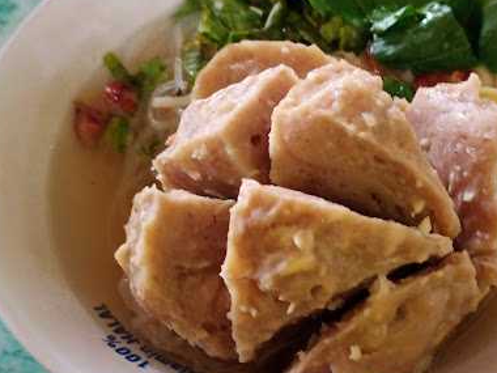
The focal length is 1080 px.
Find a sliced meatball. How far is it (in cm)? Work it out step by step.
Location: (305, 257)
Endpoints: (224, 278), (446, 238)
Apparent size = sqrt((446 - 224)^2 + (278 - 238)^2) = 226 px
Physical size ≈ 5.8 cm
Depth = focal length * physical size / apparent size = 1080 * 5.8 / 226 = 27.7 cm
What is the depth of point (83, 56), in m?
0.379
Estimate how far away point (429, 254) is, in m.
0.287
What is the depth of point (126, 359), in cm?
31.2
